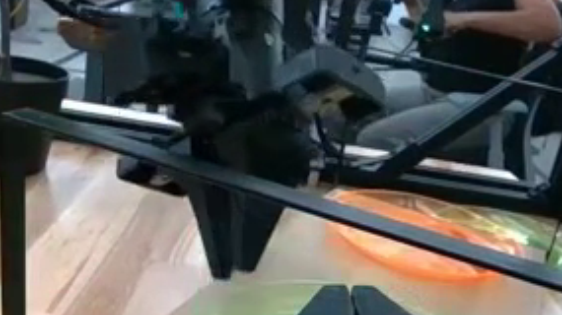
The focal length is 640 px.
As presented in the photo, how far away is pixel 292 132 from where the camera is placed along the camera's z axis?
0.36 meters

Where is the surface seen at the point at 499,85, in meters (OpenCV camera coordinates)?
(0.255, -0.083, 0.744)

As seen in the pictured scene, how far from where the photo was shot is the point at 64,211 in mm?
570

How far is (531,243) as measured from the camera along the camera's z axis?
0.68 meters

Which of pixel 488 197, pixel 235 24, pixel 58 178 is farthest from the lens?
pixel 488 197

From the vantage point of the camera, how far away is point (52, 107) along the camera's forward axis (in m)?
0.63

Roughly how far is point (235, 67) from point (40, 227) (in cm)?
27.3

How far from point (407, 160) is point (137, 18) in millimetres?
496

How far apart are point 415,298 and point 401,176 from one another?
0.944 feet

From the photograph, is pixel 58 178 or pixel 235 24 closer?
pixel 235 24

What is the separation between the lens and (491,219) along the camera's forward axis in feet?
2.41

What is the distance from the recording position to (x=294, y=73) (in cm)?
33.4

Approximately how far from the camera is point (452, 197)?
2.555 feet

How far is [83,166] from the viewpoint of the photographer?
2.251ft

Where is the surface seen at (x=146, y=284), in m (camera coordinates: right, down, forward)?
(-0.099, 0.094, 0.470)

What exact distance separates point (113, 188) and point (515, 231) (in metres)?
0.44

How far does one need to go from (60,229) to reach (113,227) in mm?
44

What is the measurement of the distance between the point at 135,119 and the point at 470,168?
437 millimetres

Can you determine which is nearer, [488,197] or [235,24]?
[235,24]

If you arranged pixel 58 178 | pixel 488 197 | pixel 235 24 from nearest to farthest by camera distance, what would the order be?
pixel 235 24
pixel 58 178
pixel 488 197

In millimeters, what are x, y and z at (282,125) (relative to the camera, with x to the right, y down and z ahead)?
(1, -17, 356)

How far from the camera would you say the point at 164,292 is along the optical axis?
0.47m
